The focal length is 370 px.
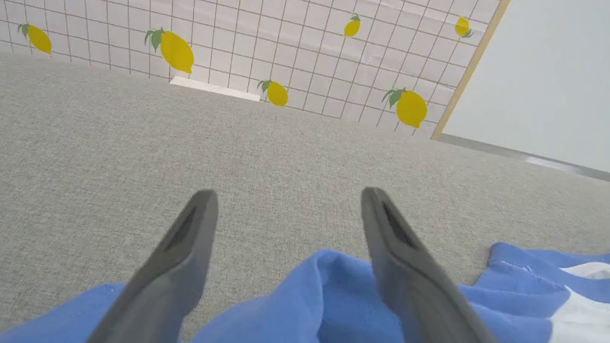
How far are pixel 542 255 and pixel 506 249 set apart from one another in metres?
0.042

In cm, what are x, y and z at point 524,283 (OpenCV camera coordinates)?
(13.9, 7.1, 23.9)

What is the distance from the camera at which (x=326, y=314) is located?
15.4cm

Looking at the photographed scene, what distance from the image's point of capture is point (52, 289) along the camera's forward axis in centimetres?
16.8

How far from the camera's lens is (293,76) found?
34.73 inches

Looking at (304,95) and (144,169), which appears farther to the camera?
(304,95)

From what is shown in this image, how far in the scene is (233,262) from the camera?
0.682 ft

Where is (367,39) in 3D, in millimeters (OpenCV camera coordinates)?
(139, -296, 834)

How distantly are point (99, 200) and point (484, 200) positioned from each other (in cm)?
31.2

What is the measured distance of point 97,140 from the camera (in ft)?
0.878

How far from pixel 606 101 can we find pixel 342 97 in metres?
0.800

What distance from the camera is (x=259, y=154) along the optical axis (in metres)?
0.306

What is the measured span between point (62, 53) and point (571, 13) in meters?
1.270

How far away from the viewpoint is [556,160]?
3.942 feet

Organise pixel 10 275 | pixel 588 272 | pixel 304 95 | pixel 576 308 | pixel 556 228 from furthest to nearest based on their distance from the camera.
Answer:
pixel 304 95
pixel 556 228
pixel 588 272
pixel 576 308
pixel 10 275

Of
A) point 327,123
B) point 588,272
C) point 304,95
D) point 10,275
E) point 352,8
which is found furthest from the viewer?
point 304,95

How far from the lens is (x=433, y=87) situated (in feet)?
2.948

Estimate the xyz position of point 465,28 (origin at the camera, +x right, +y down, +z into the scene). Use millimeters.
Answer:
(347, -312, 822)

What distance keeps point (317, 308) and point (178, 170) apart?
17.3 centimetres

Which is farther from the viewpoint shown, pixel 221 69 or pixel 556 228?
pixel 221 69

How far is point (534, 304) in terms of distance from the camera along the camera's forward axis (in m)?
0.218

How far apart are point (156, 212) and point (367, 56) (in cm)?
73.7

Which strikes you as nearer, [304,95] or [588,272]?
[588,272]
